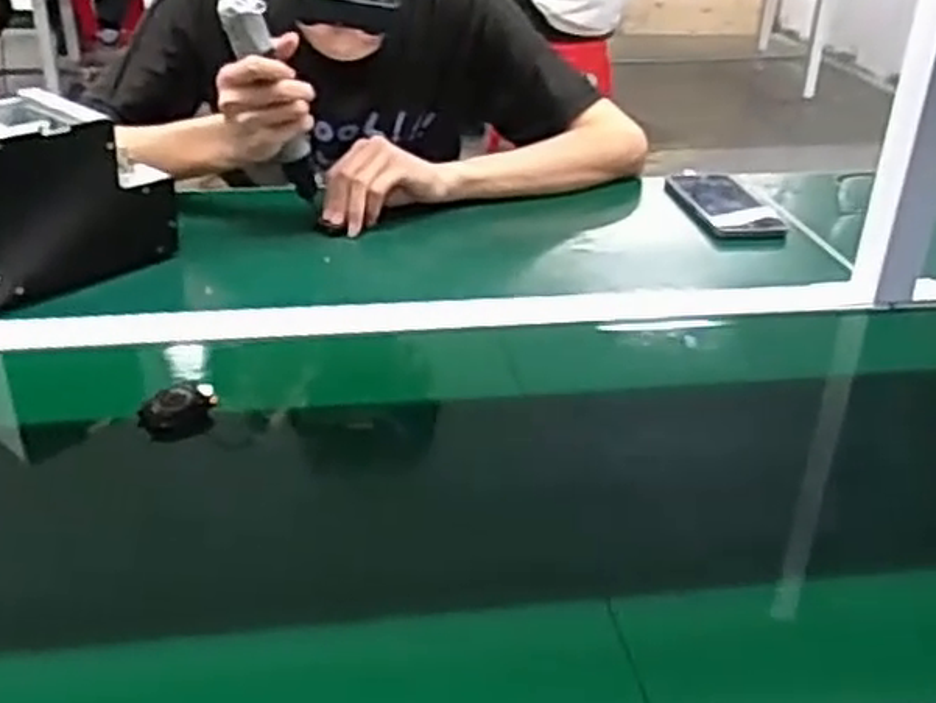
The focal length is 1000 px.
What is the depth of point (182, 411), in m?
0.697
